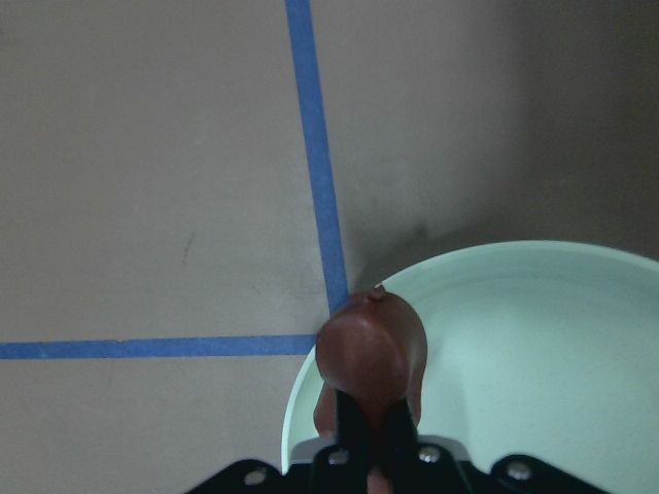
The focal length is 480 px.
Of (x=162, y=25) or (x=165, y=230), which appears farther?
(x=165, y=230)

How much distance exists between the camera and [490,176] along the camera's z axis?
185 millimetres

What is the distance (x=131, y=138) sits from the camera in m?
0.218

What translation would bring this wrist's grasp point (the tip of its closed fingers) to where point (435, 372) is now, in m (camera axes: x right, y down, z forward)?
(0.031, -0.006, 0.041)

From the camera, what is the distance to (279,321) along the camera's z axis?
0.220 meters

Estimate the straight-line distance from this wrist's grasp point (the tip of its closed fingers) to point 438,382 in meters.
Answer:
0.052

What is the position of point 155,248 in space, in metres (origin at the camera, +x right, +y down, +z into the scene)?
(-0.084, 0.000, 0.227)

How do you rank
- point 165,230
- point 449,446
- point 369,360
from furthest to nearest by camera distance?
point 165,230 → point 369,360 → point 449,446

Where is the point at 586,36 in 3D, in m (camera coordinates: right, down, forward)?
(0.090, -0.075, 0.168)

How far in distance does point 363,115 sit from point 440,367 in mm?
109

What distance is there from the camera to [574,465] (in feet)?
0.640

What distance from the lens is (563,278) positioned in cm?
17.5

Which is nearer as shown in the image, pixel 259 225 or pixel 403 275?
pixel 403 275

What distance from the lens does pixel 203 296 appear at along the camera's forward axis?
227 millimetres

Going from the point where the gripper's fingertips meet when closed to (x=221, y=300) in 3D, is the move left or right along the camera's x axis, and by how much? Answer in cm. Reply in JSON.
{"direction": "left", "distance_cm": 6.4}

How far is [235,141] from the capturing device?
207 millimetres

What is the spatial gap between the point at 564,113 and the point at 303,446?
0.146 meters

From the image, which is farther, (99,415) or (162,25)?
(99,415)

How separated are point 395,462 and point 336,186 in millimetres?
116

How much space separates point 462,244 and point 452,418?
0.075m

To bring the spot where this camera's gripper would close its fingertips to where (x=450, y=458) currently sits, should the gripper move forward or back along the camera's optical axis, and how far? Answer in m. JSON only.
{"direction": "back", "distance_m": 0.047}

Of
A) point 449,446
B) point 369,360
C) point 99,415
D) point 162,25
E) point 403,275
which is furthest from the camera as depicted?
point 99,415

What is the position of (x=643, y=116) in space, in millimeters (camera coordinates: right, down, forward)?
(110, -47, 169)

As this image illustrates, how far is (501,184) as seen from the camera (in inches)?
7.29

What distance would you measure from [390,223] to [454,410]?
0.275 feet

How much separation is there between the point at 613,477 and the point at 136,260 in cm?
22.9

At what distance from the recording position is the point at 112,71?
213 mm
